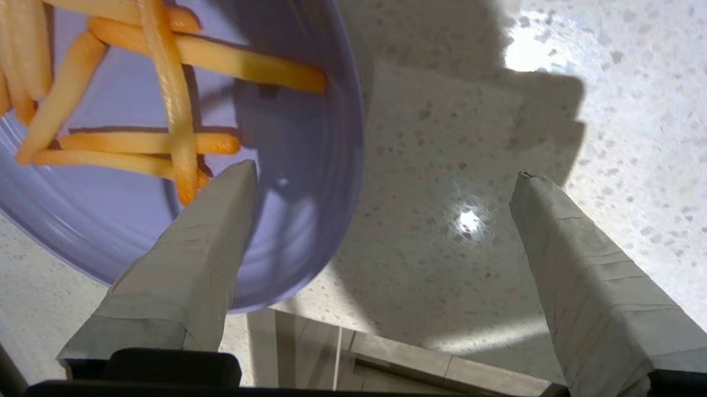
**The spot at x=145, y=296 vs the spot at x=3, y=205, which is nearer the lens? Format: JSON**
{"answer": "spot at x=145, y=296"}

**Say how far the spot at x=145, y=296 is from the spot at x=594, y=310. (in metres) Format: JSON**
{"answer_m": 0.092}

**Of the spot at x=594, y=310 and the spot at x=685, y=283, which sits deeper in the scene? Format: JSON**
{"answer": "spot at x=685, y=283"}

